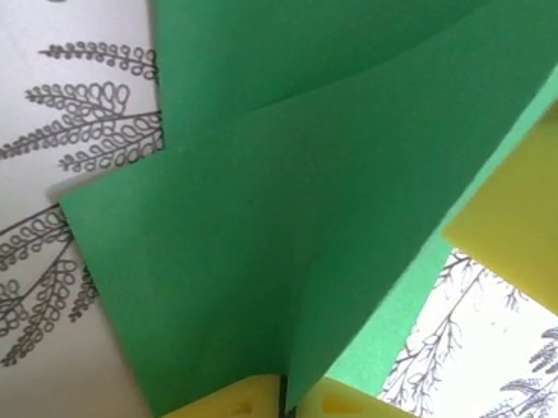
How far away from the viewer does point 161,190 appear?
0.083m

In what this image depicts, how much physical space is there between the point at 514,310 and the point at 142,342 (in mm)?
93

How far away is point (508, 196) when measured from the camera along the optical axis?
0.089 meters

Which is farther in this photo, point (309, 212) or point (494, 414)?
point (494, 414)

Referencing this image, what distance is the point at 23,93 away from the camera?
71mm

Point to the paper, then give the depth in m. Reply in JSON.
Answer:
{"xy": [317, 49], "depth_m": 0.088}

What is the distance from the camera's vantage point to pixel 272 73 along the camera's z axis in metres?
0.089

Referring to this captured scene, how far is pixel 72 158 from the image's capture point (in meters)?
0.075

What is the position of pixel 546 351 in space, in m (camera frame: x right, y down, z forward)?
(0.068, 0.036, 0.152)

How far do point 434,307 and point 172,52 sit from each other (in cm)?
7.5

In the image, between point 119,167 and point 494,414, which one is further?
point 494,414

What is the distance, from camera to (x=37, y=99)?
0.072 meters

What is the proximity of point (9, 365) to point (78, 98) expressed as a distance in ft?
0.115

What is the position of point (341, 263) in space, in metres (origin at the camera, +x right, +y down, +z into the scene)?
(0.009, 0.008, 0.088)

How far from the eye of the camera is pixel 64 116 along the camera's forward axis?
7.4cm

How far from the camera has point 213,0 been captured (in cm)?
8.3
